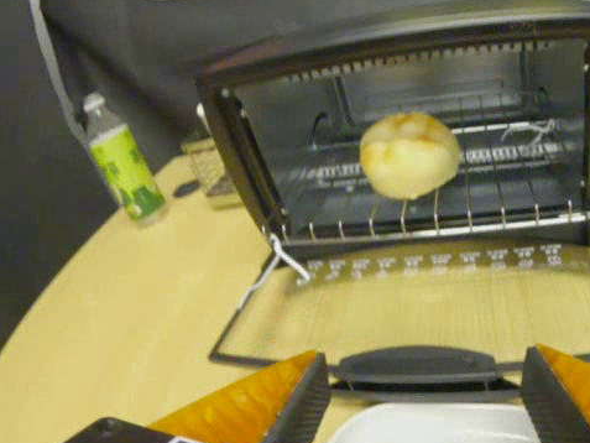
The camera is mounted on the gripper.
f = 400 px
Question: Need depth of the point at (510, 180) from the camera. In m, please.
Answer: 0.288 meters

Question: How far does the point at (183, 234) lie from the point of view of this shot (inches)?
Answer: 19.2 inches

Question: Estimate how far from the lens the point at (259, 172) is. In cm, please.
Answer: 30.5 centimeters

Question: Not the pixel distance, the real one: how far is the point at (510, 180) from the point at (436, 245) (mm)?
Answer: 87 millimeters

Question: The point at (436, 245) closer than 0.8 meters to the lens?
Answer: yep

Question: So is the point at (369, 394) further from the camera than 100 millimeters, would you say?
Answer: yep

